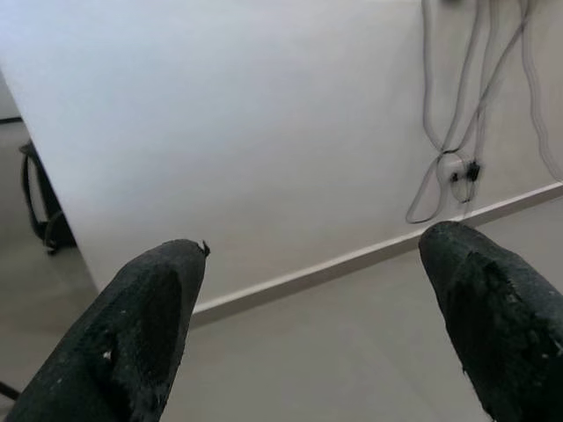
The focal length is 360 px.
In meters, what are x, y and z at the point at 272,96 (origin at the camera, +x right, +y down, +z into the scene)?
(-0.023, -0.249, 0.820)

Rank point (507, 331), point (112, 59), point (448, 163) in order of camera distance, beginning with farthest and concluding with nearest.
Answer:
1. point (448, 163)
2. point (112, 59)
3. point (507, 331)

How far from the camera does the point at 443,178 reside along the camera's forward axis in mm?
1212

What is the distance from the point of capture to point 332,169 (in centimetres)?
98.3

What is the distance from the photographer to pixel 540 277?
0.068m

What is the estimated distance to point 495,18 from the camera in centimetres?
95.8

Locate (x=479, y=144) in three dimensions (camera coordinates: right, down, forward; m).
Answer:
(0.665, -0.202, 1.203)

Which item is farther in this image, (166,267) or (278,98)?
(278,98)

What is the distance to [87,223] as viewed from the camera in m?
0.800

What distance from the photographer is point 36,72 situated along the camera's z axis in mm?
622

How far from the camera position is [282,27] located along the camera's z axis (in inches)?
30.15

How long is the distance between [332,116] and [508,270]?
86.7cm

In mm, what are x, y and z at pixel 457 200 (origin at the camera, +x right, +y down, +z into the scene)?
(641, -17, 1304)

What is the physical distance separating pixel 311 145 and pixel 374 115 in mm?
192

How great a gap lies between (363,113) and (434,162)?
362mm

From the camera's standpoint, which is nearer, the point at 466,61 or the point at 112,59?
the point at 112,59

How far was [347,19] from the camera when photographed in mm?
803

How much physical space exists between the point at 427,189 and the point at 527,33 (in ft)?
1.713

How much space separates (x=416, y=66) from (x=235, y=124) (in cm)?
50.3

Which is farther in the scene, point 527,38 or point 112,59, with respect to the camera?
point 527,38

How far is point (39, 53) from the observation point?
611 millimetres

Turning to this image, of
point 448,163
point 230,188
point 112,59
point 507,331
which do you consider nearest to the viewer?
point 507,331
